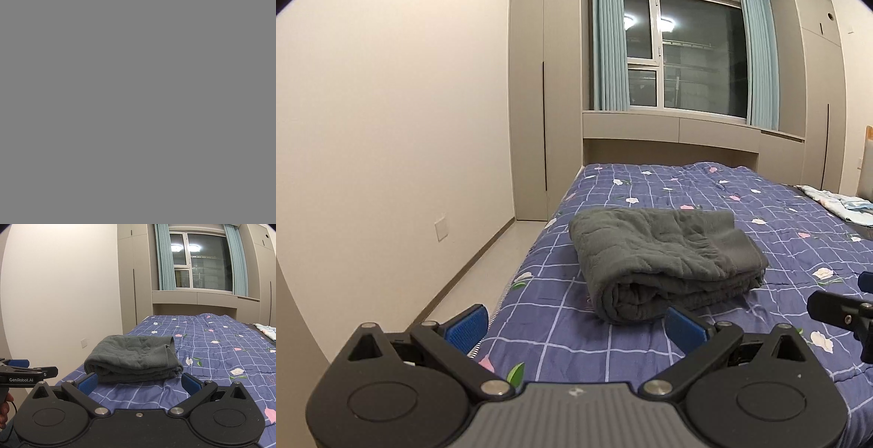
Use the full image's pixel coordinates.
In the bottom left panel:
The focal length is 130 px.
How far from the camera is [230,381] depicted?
11.82 inches

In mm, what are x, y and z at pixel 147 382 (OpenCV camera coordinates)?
(19, 109, 341)

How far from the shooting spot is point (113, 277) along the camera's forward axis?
70.65 inches

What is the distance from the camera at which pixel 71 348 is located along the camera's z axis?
47.66 inches

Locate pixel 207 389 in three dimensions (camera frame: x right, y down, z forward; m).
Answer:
(0.046, 0.032, 0.075)

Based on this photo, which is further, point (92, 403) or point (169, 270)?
point (169, 270)

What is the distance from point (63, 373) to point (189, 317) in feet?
4.671

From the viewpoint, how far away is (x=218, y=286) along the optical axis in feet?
6.929

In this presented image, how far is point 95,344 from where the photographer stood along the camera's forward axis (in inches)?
62.59

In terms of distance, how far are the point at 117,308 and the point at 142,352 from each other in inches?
70.08

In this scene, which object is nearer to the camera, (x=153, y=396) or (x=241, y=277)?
(x=153, y=396)

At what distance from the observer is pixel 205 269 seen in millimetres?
2063

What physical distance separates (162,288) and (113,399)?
7.426 feet

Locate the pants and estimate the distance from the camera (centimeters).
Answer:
(133, 360), 31.9 centimeters

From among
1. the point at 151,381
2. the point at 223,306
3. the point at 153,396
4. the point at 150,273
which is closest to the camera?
the point at 153,396

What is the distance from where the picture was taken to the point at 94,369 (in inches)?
13.11

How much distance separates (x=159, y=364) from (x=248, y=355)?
1.383 feet

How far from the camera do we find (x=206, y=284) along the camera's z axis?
7.125ft
